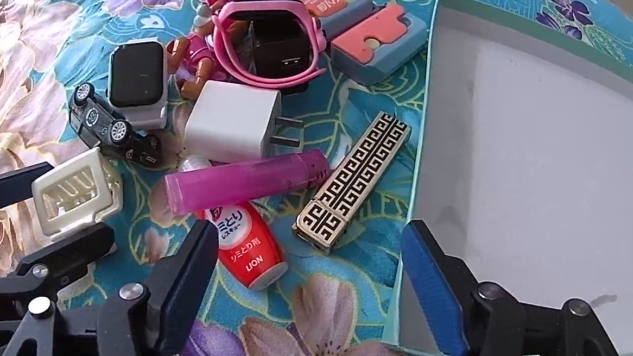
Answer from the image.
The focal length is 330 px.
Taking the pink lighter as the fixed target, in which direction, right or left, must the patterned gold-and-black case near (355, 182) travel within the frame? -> left
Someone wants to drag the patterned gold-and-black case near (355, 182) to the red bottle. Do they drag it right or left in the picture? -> left
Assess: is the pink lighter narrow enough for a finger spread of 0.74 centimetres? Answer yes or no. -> no
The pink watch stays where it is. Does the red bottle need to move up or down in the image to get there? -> up
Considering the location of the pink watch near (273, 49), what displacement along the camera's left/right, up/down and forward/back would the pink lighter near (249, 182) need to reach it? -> 0.8 centimetres to the right / 6.9 centimetres up / 3.0 centimetres forward
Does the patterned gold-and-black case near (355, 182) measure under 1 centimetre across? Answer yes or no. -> no
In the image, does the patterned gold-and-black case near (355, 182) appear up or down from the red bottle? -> up
